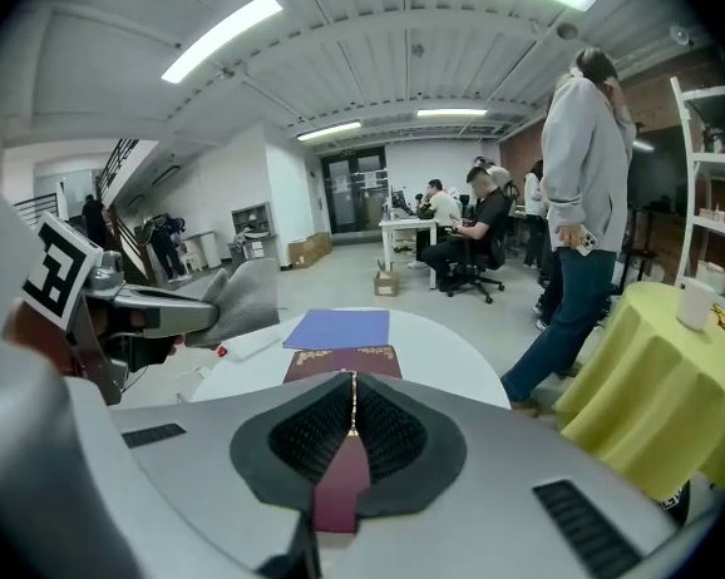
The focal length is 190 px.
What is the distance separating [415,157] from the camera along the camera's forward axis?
13.172 feet

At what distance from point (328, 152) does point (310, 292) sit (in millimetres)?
3955

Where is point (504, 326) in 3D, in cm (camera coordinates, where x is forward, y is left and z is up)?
(131.1, -112.5, -30.1)

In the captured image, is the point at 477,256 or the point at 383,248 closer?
the point at 477,256

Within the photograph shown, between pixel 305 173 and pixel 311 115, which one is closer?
pixel 311 115

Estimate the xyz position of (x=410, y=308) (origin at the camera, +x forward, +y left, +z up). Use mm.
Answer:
(1736, -447, -181)

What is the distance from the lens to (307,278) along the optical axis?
2.847 m

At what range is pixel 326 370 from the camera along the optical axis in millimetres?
249

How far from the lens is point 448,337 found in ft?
1.178

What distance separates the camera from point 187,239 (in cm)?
303.6

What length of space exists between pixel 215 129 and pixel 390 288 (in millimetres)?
3913

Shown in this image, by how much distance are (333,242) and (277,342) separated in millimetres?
5101

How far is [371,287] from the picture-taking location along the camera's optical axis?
2282 millimetres

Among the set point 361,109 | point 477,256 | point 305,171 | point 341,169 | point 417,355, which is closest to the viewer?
point 417,355

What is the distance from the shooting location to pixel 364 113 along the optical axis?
2607 millimetres

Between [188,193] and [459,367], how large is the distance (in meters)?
5.312

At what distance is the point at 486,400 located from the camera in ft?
0.734

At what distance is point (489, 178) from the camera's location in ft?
4.296

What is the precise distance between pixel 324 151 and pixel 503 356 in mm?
5296

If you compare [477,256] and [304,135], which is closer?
[477,256]

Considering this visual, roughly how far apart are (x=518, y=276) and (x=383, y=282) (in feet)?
5.864

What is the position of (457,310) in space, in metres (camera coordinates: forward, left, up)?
(1.607, -0.843, -0.189)

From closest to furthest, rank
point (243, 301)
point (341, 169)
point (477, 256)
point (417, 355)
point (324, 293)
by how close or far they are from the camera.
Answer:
point (243, 301) < point (417, 355) < point (477, 256) < point (324, 293) < point (341, 169)
